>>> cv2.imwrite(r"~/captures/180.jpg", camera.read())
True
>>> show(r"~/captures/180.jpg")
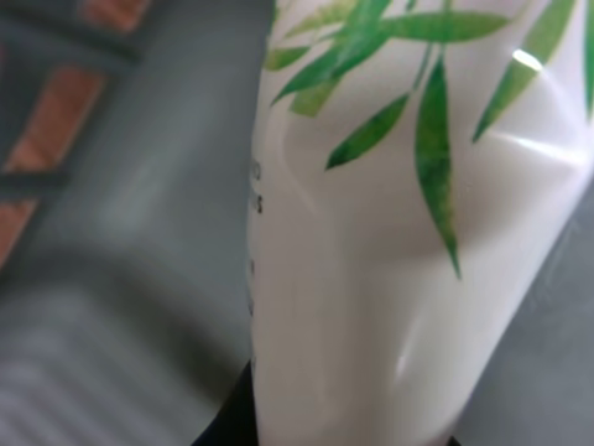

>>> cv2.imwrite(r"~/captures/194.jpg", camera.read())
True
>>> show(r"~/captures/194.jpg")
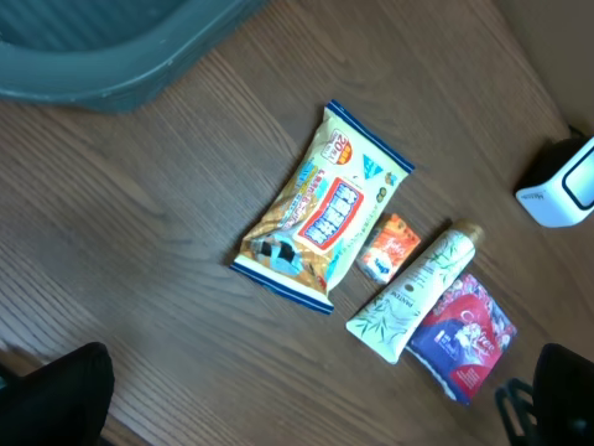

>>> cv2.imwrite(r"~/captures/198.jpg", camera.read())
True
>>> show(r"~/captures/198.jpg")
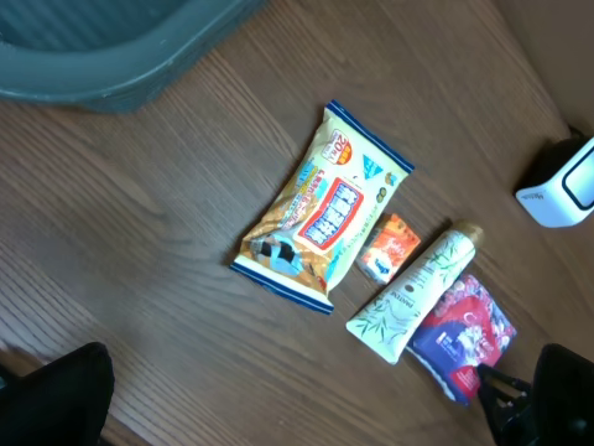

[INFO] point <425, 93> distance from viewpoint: 53.3 centimetres
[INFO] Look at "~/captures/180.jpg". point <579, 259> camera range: 9.2 centimetres
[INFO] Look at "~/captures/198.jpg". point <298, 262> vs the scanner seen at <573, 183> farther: The scanner seen at <573, 183>
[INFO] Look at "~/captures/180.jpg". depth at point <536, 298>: 9.7 centimetres
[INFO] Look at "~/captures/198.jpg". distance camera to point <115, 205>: 41.5 centimetres
